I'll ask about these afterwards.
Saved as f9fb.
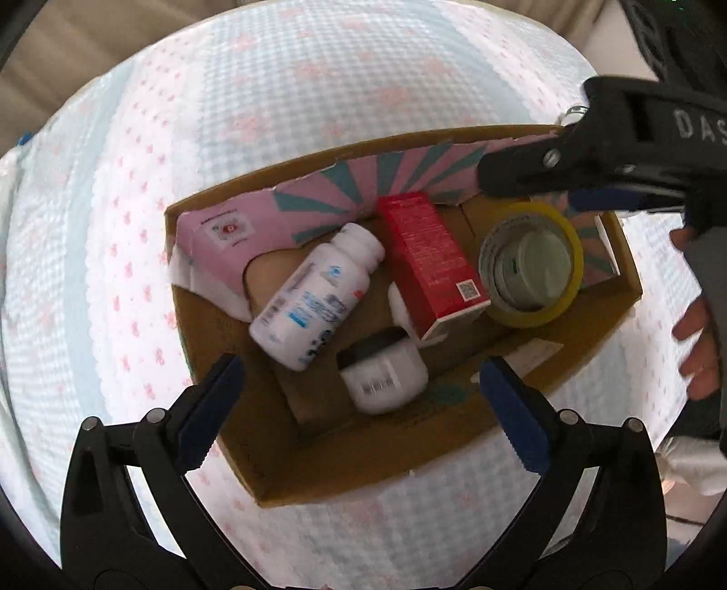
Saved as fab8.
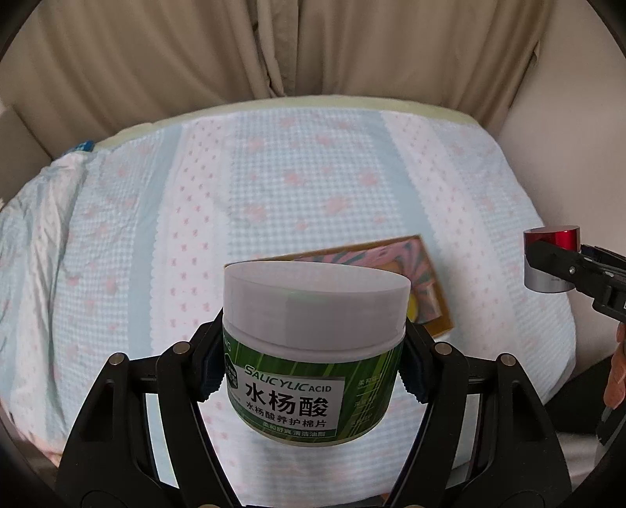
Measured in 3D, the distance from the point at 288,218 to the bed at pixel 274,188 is 84mm.
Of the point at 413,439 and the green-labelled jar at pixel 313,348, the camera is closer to the green-labelled jar at pixel 313,348.
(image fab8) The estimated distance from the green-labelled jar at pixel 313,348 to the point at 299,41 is 793mm.
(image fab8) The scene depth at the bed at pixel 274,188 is 508mm.
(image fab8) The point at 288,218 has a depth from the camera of 477mm.
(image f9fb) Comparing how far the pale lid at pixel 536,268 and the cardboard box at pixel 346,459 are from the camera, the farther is the pale lid.
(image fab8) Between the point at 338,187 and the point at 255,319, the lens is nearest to the point at 255,319.
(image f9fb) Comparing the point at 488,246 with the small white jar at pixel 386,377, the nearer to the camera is the small white jar at pixel 386,377.
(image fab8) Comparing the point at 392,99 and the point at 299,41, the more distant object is the point at 392,99.
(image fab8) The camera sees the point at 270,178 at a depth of 519mm.
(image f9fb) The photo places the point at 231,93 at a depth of 251mm.
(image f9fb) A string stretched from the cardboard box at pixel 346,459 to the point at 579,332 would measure 177mm.
